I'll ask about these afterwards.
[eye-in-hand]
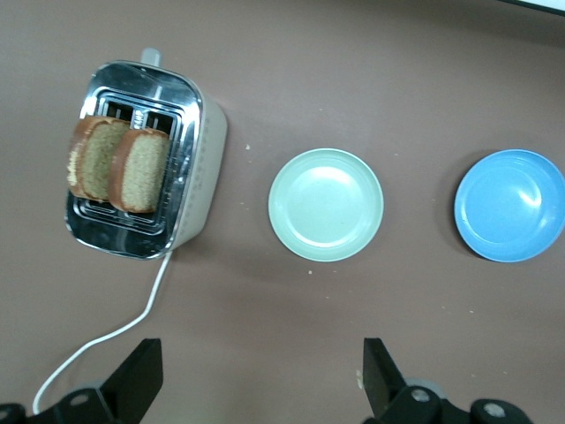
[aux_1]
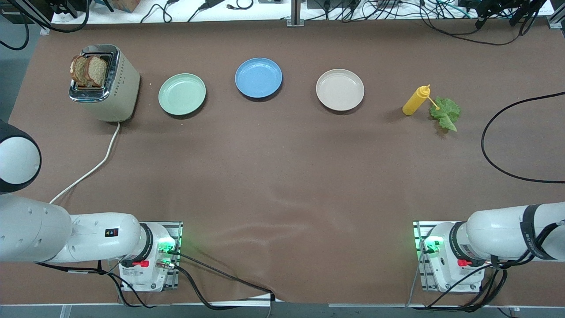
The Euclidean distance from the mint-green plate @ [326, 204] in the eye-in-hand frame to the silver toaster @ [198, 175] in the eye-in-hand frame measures 24.0cm.
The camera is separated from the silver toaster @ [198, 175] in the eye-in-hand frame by 47.4cm.
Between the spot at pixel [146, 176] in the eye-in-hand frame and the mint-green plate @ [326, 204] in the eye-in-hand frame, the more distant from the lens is the mint-green plate @ [326, 204] in the eye-in-hand frame.
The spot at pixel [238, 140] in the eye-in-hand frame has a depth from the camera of 61.0cm.
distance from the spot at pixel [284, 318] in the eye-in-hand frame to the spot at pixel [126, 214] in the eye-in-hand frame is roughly 34.7cm
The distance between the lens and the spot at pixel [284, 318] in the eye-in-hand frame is 64.6cm.
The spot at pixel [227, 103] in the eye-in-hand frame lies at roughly 60.3cm from the camera.
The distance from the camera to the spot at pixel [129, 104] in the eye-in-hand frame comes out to 42.8cm.
